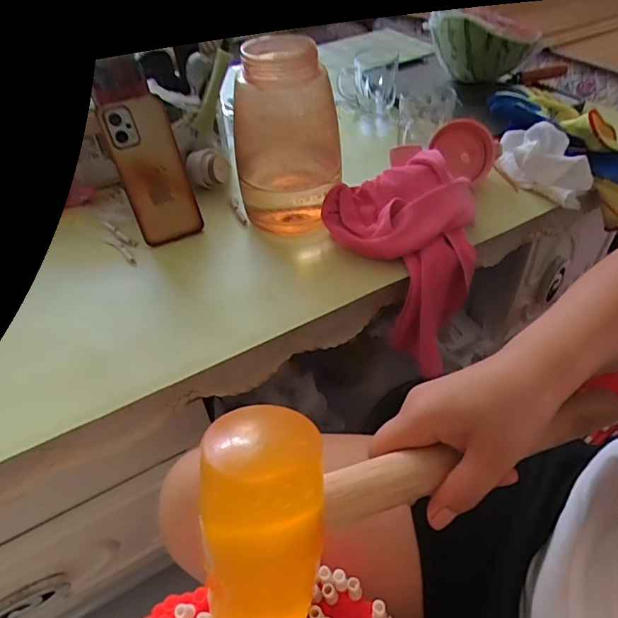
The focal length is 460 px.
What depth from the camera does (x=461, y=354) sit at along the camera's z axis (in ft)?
2.620

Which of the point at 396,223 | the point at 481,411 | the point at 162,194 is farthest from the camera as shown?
the point at 162,194

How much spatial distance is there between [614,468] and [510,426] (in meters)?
0.149

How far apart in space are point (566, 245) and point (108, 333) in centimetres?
67.3

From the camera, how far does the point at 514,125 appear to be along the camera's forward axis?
679 millimetres

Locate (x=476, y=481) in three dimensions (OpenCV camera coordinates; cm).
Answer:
(9.7, 9.9, 26.3)

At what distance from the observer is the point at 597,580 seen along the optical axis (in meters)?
0.285

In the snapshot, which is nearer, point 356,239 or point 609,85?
point 356,239

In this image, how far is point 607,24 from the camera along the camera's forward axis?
137.6 centimetres

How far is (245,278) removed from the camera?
1.751 ft

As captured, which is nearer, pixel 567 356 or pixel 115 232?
pixel 567 356

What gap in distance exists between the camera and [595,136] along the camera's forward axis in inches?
25.67

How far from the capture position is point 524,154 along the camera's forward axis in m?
0.616

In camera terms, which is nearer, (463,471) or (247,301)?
(463,471)

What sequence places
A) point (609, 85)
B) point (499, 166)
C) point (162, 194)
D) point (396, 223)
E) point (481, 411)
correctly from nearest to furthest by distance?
point (481, 411)
point (396, 223)
point (162, 194)
point (499, 166)
point (609, 85)

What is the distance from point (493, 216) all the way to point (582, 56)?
117.8cm

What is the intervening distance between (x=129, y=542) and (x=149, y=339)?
0.305m

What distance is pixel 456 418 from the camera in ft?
0.877

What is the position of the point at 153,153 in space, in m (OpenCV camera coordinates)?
(-0.183, -0.183, 0.540)

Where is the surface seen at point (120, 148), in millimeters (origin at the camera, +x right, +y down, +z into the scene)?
(-219, -187, 532)

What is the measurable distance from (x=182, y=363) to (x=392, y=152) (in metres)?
0.354

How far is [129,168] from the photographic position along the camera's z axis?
54.0 centimetres

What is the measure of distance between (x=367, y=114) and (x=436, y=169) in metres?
0.358
